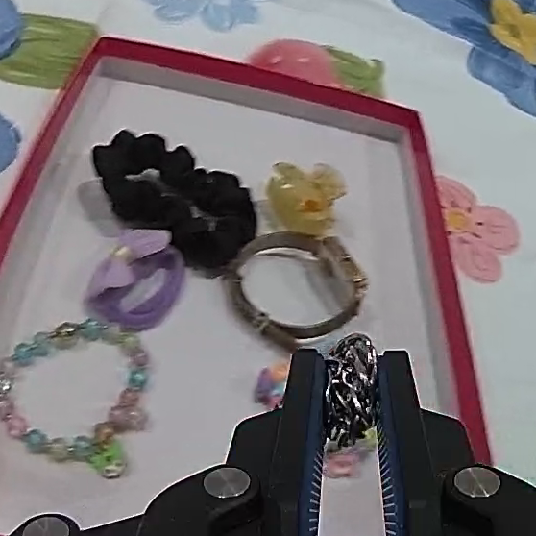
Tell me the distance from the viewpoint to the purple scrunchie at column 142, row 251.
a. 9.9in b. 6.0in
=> a
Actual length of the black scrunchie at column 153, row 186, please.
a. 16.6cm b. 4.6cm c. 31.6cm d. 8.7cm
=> d
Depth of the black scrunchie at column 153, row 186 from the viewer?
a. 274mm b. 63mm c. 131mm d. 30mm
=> a
